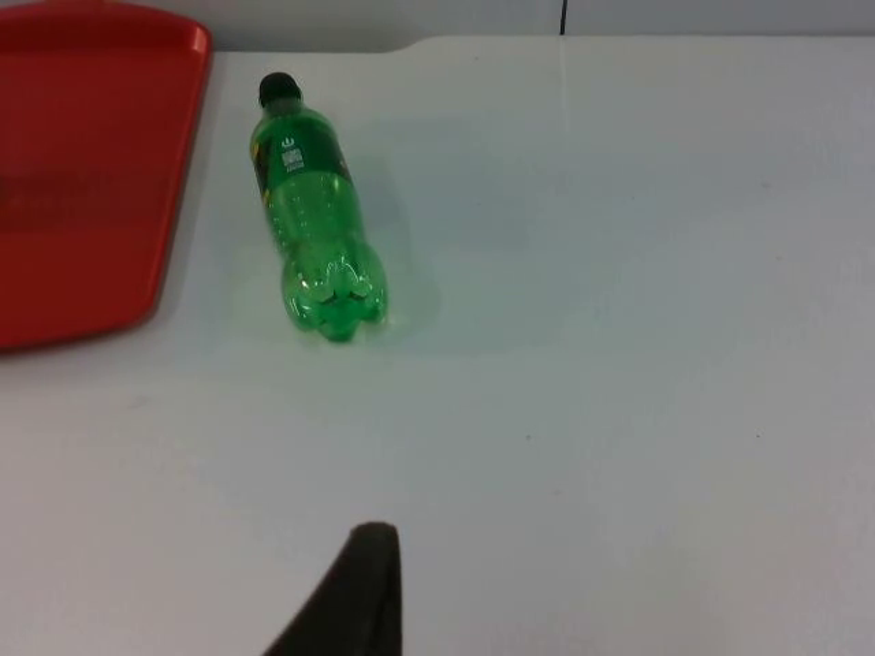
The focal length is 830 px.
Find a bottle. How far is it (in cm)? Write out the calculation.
Position in the image: (332, 272)
Edges: (268, 216), (356, 195)
Apparent size = sqrt((356 - 268)^2 + (216 - 195)^2) = 90 px
Real size ≈ 5.6 cm
Distance = focal length * real size / apparent size = 830 * 5.6 / 90 = 51.6 cm
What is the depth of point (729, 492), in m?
0.437
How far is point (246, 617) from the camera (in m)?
0.397
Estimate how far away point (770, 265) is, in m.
0.542
